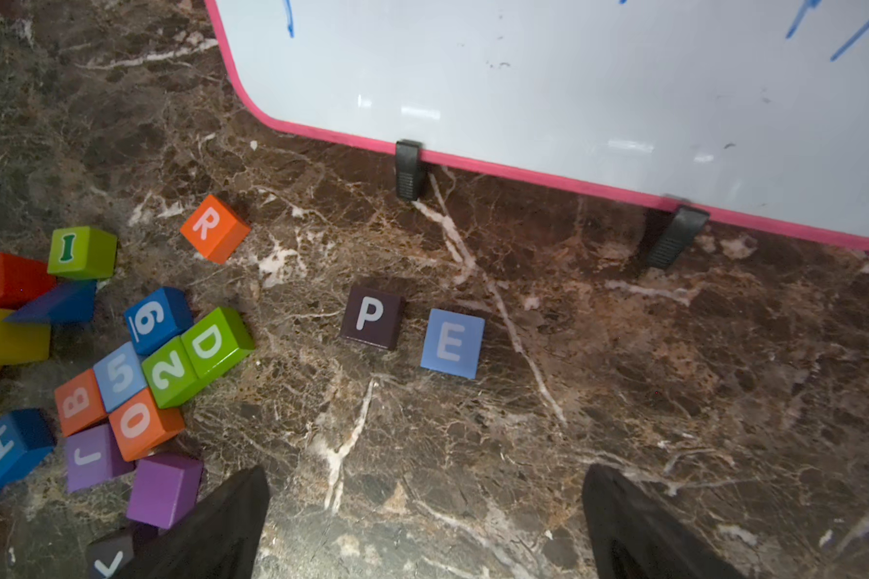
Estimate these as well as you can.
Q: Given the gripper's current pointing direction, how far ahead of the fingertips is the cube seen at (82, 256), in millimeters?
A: Close to 138 millimeters.
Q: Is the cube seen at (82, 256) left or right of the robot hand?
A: left
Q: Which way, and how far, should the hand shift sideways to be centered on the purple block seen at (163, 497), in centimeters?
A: From here, 14.5 centimeters to the left.
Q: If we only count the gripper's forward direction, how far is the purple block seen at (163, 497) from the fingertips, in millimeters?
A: 54 millimeters from the fingertips.
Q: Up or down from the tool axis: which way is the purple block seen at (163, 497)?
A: Shift down.
